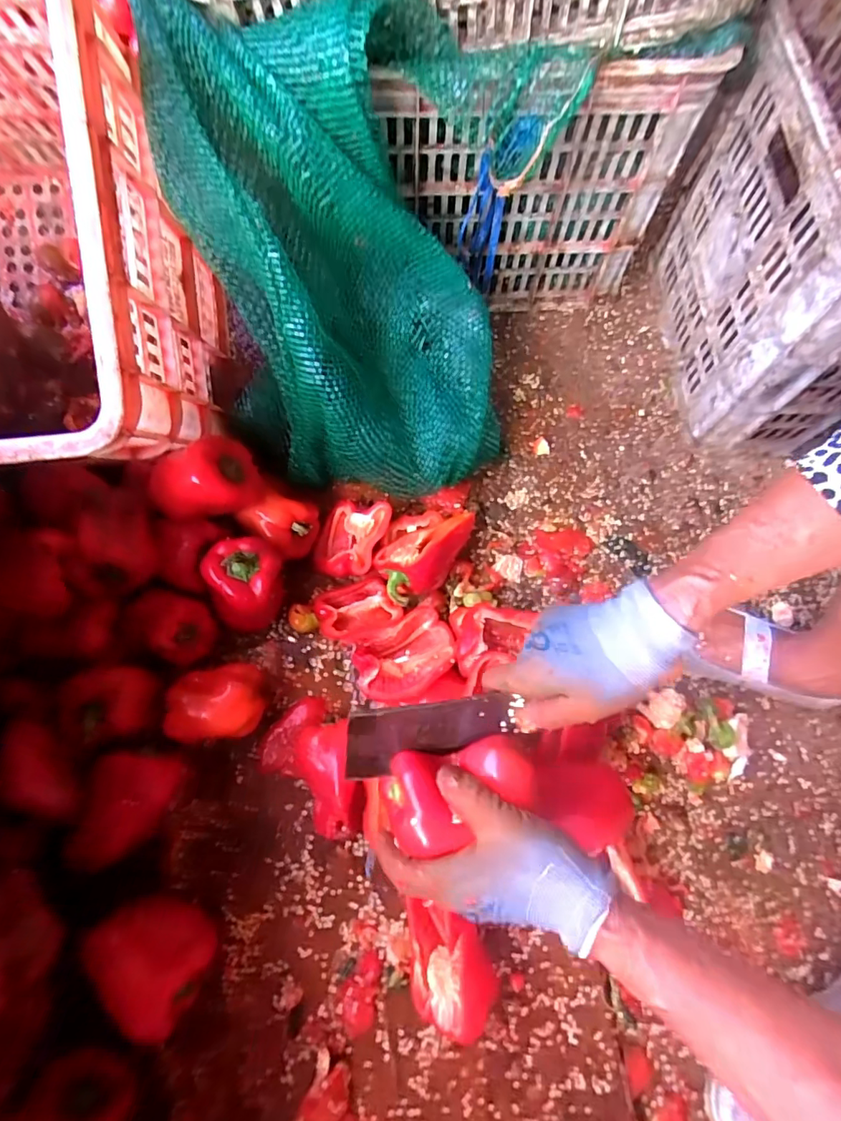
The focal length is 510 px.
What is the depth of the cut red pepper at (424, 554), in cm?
57.8
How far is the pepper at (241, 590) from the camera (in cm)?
53.4
